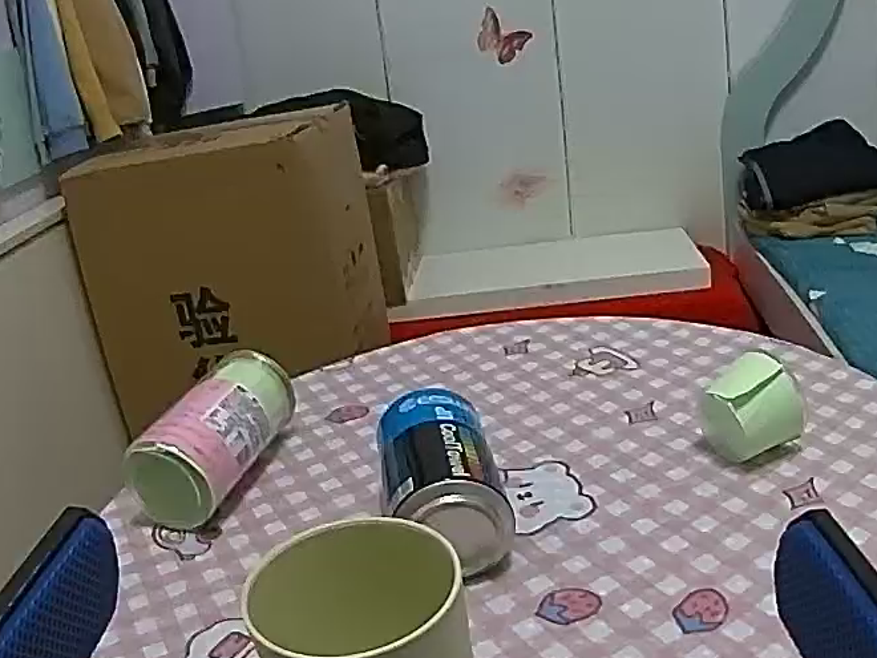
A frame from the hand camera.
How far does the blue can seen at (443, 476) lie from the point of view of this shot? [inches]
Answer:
Its depth is about 16.0 in.
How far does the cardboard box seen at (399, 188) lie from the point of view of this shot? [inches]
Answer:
Its depth is about 70.9 in.
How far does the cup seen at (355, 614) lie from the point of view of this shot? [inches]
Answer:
Its depth is about 12.3 in.
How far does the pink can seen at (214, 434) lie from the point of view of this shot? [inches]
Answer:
Its depth is about 19.9 in.
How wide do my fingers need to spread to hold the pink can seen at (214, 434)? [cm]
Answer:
It measures about 6.4 cm.
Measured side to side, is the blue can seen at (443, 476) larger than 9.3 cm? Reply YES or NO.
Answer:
NO
